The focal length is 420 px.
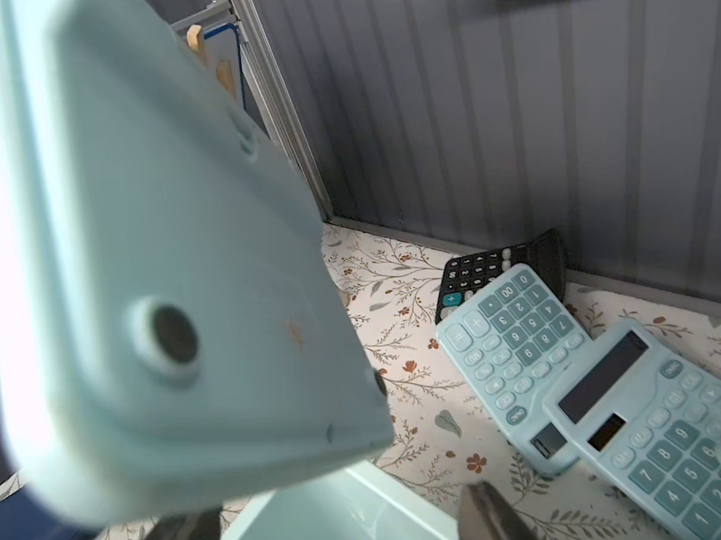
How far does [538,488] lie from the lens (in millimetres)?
342

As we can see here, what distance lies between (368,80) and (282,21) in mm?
181

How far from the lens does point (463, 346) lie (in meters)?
0.379

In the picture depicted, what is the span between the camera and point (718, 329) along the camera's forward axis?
15.51 inches

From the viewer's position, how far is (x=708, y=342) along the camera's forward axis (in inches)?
15.26

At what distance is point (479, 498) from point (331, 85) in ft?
2.117

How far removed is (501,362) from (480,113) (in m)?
0.275

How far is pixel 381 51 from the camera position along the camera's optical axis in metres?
0.542

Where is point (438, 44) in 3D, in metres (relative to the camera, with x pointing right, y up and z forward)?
(0.088, 0.242, 0.481)

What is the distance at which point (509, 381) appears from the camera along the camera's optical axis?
372mm

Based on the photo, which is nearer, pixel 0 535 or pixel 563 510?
pixel 563 510

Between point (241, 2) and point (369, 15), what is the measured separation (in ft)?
0.818

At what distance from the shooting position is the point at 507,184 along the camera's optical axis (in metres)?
0.525

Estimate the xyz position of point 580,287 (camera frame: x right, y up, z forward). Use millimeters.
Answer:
(246, -18, 479)

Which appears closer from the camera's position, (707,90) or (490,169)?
(707,90)

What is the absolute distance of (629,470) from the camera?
30.8 cm

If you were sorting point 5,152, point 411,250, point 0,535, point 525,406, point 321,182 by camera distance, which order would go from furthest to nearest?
point 321,182
point 411,250
point 0,535
point 525,406
point 5,152

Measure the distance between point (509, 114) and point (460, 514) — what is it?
0.454 m

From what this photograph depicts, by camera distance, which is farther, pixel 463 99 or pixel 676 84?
pixel 463 99

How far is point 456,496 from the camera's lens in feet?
1.160

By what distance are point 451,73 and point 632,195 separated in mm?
229

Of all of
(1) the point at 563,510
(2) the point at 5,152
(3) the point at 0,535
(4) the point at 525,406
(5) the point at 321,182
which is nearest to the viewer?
(2) the point at 5,152

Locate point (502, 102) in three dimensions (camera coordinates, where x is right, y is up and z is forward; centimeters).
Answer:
(15.5, 17.3, 46.6)
